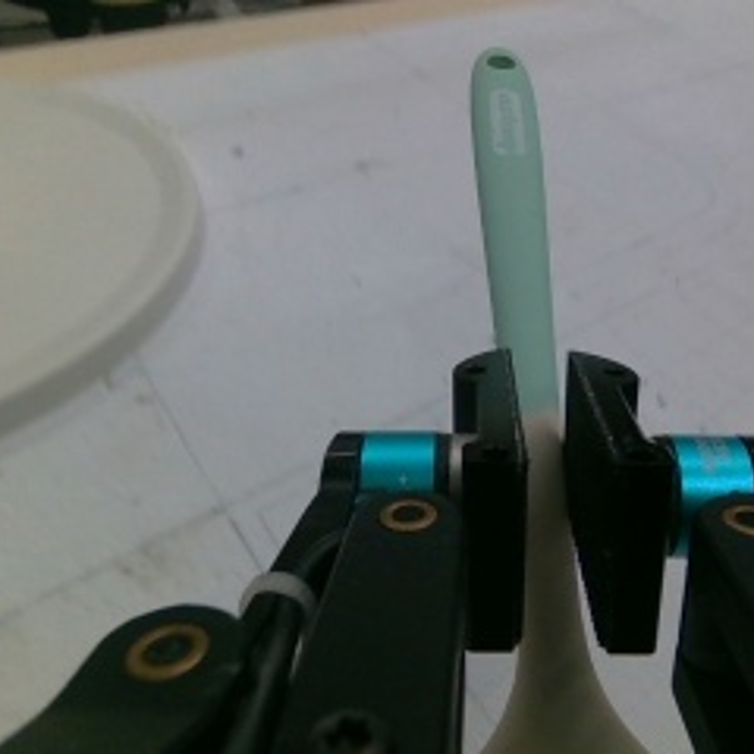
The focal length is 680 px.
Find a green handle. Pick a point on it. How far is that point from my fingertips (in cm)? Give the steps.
Where the fingertips would meet: pixel (537, 415), depth: about 11.2 cm
Green handle: pixel (504, 117), depth: about 15.9 cm
Forward = object depth - fingertip depth = 15.9 - 11.2 = 4.7 cm
Right of the fingertips: about -0.3 cm
Down from the fingertips: about -6.7 cm
Total distance = sqrt(forward^2 + right^2 + down^2) = sqrt(4.7^2 + (-0.3)^2 + (-6.7)^2) = 8.2 cm
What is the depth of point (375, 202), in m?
0.285
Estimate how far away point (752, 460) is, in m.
0.084
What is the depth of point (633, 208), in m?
0.309
